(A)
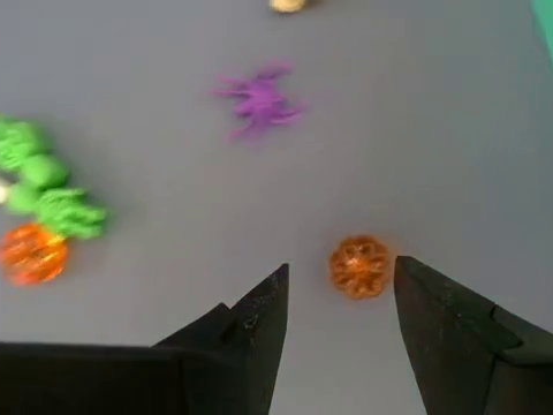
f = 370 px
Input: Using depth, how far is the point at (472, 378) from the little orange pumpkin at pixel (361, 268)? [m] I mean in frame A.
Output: It's about 0.068 meters.
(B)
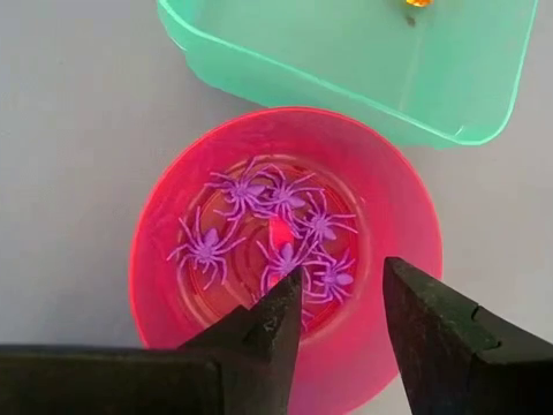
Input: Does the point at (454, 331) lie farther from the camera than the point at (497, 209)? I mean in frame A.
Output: No
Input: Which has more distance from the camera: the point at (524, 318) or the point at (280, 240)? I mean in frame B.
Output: The more distant is the point at (524, 318).
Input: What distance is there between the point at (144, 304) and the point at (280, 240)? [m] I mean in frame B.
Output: 0.067 meters or so.
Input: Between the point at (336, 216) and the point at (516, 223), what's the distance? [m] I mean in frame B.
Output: Estimated: 0.126 meters.
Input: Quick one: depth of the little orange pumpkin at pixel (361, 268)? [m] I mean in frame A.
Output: About 0.129 meters.
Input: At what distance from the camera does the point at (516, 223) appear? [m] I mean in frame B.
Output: It's roughly 0.219 meters from the lens.
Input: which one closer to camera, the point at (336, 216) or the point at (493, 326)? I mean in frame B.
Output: The point at (493, 326) is nearer the lens.
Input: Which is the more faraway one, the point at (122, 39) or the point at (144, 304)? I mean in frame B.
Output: The point at (122, 39) lies farther out.
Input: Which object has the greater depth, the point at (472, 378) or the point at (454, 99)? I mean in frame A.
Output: The point at (454, 99) is the farther one.
